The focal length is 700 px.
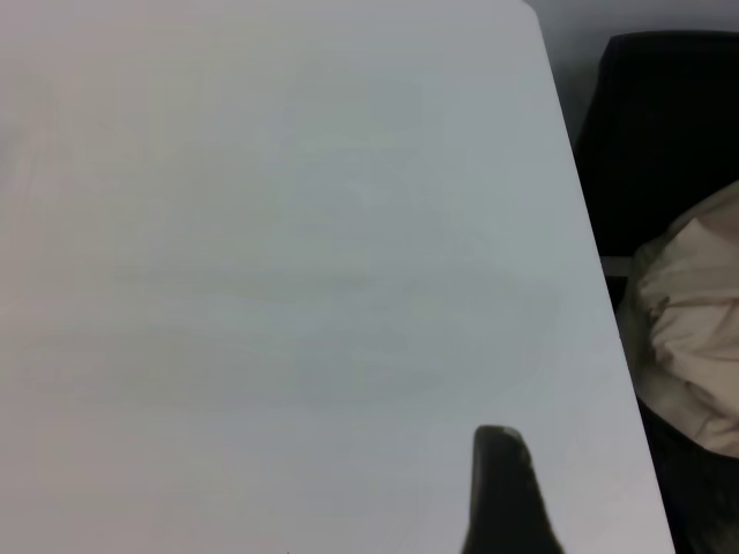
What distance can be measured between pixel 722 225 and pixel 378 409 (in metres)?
0.494

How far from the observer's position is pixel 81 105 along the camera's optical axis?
604 mm

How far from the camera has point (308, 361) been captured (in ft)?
1.646

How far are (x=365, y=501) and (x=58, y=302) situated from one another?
259 mm

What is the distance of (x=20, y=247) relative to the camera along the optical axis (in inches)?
20.75

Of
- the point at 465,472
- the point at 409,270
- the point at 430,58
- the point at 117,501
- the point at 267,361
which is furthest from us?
the point at 430,58

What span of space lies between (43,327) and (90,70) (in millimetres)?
255

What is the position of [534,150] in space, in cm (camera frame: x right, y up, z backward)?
(15.2, 11.8, -63.0)

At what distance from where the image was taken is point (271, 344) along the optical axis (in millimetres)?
506

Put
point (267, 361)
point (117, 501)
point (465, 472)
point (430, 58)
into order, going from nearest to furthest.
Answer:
point (465, 472), point (117, 501), point (267, 361), point (430, 58)

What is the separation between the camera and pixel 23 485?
0.440 meters

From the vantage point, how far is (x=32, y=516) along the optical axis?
43.1cm

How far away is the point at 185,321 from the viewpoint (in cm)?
50.9

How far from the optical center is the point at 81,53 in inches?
25.01

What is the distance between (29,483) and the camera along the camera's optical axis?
44.1cm

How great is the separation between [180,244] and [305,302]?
0.356 ft

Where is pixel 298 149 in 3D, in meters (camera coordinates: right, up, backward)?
(-0.055, 0.115, -0.603)

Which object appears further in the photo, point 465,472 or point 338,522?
point 338,522

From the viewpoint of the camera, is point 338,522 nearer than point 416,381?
Yes

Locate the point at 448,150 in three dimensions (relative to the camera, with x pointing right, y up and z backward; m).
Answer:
(0.075, 0.117, -0.619)

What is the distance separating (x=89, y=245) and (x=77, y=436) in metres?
0.150

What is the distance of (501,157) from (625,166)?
1.292 ft

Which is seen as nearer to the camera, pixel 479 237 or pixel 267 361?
pixel 267 361
